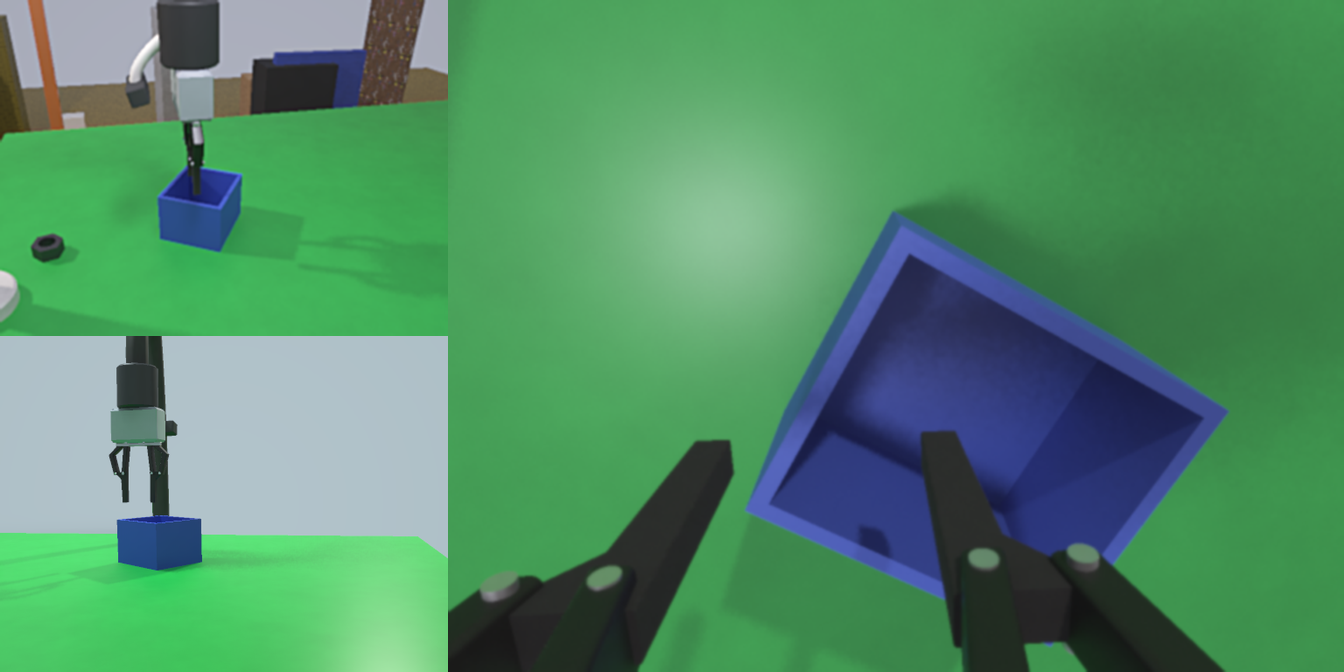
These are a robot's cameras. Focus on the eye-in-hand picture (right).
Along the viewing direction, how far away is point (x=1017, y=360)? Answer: 23.8 cm
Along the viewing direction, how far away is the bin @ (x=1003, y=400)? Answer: 24.3 cm
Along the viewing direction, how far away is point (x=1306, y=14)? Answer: 20.8 cm
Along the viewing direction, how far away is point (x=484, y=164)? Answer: 21.2 cm
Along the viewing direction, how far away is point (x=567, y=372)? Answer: 23.6 cm
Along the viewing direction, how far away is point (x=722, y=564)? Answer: 26.4 cm
